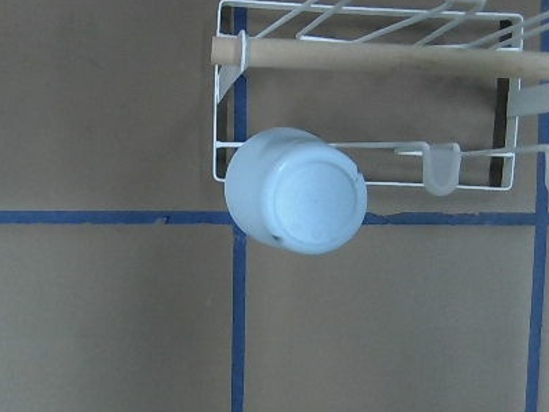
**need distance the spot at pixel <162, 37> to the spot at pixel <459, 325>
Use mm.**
The distance separating the spot at pixel <162, 37> and the spot at pixel <459, 325> is roughly 323 millimeters.

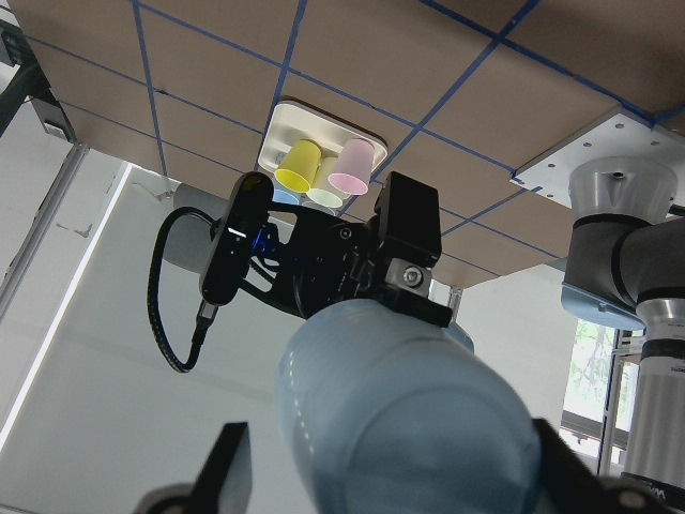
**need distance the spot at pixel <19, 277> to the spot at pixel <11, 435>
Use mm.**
The distance separating the spot at pixel <19, 277> and the spot at pixel <11, 435> is roughly 1280 millimeters.

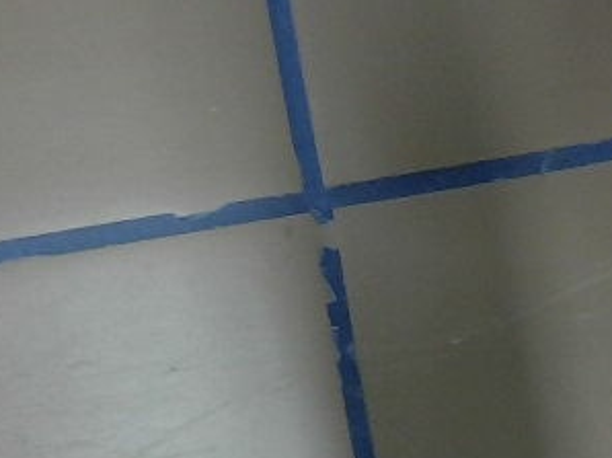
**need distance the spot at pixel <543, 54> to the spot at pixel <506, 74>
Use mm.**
The distance separating the spot at pixel <543, 54> and the spot at pixel <506, 74> is roughly 19 millimeters.

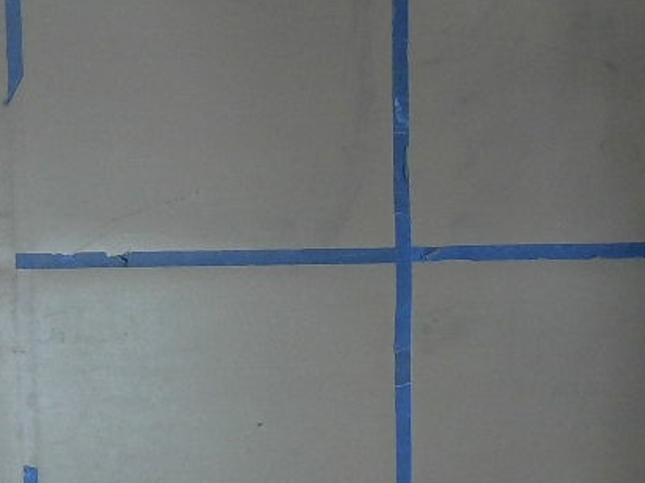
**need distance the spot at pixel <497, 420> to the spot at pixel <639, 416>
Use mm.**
The distance separating the spot at pixel <497, 420> and the spot at pixel <639, 416> is roughly 91 millimeters.

